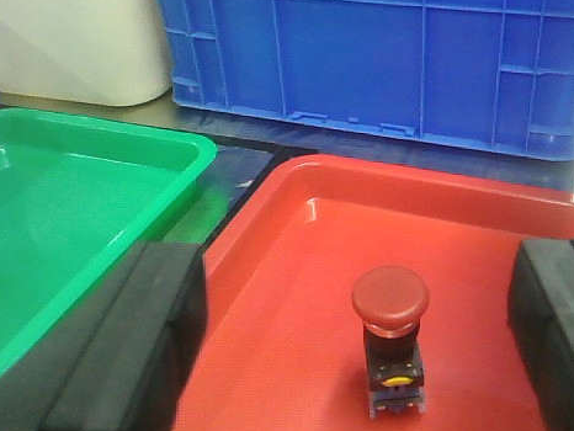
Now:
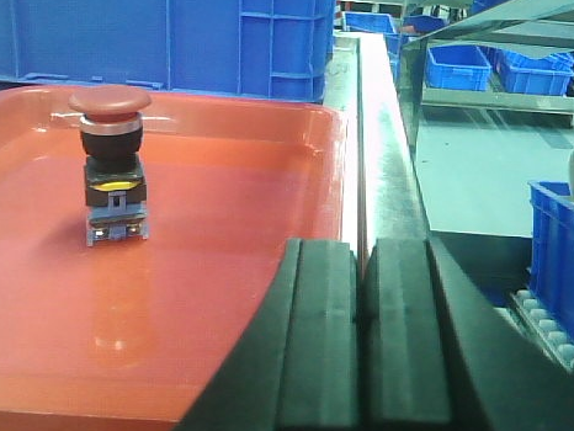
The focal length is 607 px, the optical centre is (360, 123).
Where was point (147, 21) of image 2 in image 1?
[401, 71]
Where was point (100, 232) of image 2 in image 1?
[382, 407]
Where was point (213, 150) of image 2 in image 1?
[473, 249]
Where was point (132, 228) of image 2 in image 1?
[410, 404]
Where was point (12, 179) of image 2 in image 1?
[296, 286]
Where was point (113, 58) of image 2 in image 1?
[369, 103]
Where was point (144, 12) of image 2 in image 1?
[399, 63]
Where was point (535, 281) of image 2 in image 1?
out of view
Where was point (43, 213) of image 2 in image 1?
[327, 351]
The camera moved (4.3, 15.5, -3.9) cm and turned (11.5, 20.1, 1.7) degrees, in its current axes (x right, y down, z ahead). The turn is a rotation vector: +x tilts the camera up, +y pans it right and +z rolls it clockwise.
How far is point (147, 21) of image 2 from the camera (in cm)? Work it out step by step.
Match in image 1: (401, 71)
Lens distortion: small
With the camera's turn undone = (401, 71) rotated by (-11.5, -20.1, -1.7) degrees = (183, 197)
Parallax in y = 197 - 21 = 176 px
Pixels from centre = 197 - 123 = 74 px
Depth = (focal length · move down - pixels from centre · move ahead) / parallax = (607 · 15.5 - 74 · (-3.9)) / 176 = (9408.5 - (-288.6)) / 176 = 9697.1 / 176 = 55.1 cm
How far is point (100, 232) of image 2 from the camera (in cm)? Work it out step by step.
Match in image 1: (382, 407)
Lens distortion: small
With the camera's turn undone = (382, 407) rotated by (-11.5, -20.1, -1.7) degrees = (162, 598)
Parallax in y = 598 - 232 = 366 px
Pixels from centre = 598 - 123 = 475 px
Depth = (focal length · move down - pixels from centre · move ahead) / parallax = (607 · 15.5 - 475 · (-3.9)) / 366 = (9408.5 - (-1852.5)) / 366 = 11261 / 366 = 30.8 cm
